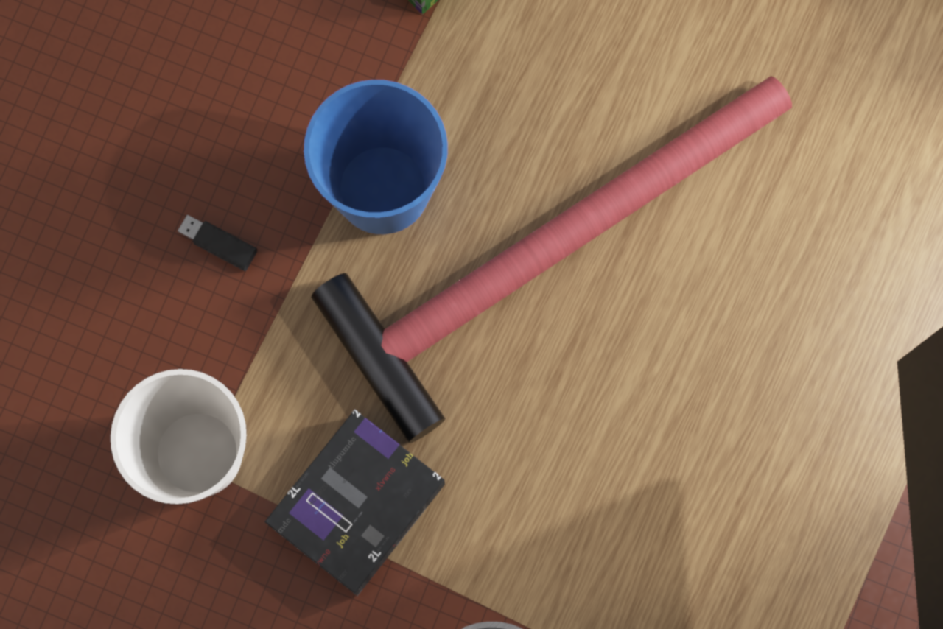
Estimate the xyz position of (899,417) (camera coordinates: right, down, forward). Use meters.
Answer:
(0.265, 0.064, 1.121)

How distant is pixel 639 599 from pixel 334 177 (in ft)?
1.052

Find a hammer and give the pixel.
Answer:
(524,260)

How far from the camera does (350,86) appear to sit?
1070 mm

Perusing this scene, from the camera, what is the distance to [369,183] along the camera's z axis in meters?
1.146

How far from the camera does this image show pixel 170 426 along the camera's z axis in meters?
1.114

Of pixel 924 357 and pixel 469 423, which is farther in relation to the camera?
pixel 469 423

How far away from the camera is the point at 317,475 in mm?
1085

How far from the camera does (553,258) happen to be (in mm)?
1120

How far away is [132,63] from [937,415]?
0.564m

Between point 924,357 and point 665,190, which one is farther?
point 665,190

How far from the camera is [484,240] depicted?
1.143 metres

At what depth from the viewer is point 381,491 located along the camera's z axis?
108.3 centimetres

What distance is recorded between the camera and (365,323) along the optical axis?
1106 millimetres

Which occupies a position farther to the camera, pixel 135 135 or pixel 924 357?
pixel 135 135

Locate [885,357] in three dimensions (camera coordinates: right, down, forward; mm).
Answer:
(259, 27, 1129)

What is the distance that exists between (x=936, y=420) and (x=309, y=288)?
412mm

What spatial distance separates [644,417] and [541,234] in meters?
0.131
